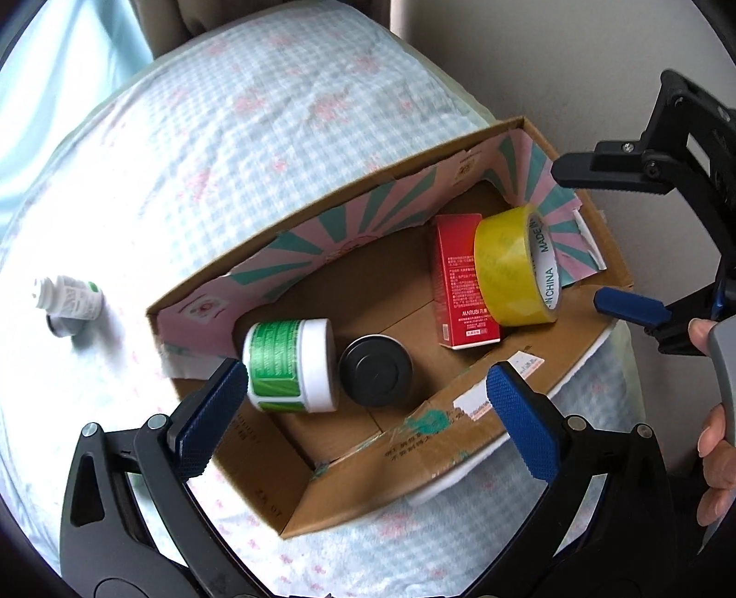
How far does the point at (501, 274) lie from the point of view of this shot? Tell me briefly.
From the lens, the point at (501, 274) is about 0.182m away.
Order the checked bedsheet near (230, 138) and the point at (401, 436) by distance to the camera: which is closest? Answer in a sentence.
Looking at the checked bedsheet near (230, 138) and the point at (401, 436), what sits nearer the lens is the point at (401, 436).
Not the pixel distance, the real one: how far is the green label near (290, 364) from the open cardboard box near (415, 442)? Answer in a sentence.
distance from the green label near (290, 364) to the open cardboard box near (415, 442) is roughly 0.099m
Tell me the depth offset from the yellow tape roll near (511, 267) to the red carton near (461, 285). Answer in a sentence.
In this image, the red carton near (461, 285) is behind the yellow tape roll near (511, 267) by roughly 0.033m.
